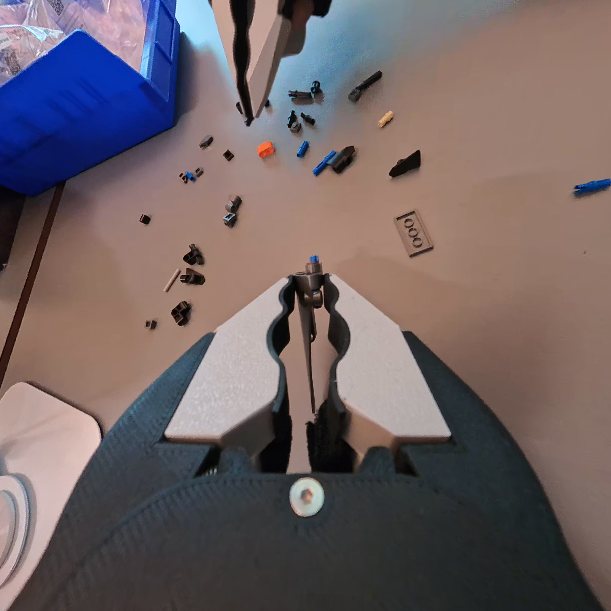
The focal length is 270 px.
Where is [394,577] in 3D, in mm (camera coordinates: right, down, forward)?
(13, 40, 40)

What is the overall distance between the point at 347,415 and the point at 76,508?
56mm

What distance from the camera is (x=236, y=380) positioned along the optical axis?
0.077 m

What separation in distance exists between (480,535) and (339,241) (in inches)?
7.28

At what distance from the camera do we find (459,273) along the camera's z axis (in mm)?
171

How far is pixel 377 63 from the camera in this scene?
9.54 inches

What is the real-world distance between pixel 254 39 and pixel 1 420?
16.58 inches

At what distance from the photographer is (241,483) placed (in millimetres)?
51

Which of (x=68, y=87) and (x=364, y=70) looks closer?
(x=364, y=70)

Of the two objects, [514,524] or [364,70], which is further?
[364,70]

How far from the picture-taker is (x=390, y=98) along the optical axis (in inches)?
8.92

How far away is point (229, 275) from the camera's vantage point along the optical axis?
0.236 m

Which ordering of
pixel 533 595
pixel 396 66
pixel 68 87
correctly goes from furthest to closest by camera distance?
pixel 68 87
pixel 396 66
pixel 533 595

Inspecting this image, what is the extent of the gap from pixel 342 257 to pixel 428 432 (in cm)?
15.4

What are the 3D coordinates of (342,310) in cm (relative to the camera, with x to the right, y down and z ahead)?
(1.4, 0.2, 10.5)

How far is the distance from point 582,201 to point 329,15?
11.81 inches

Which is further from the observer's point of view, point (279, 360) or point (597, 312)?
point (597, 312)

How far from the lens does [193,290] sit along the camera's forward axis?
24.6cm

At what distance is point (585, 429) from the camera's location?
131 millimetres

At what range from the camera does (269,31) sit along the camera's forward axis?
18.5 cm

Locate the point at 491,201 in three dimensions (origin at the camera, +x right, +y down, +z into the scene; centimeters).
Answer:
(12.0, -6.7, 17.6)

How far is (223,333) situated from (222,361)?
1.4cm

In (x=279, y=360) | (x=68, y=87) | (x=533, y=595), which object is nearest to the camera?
(x=533, y=595)
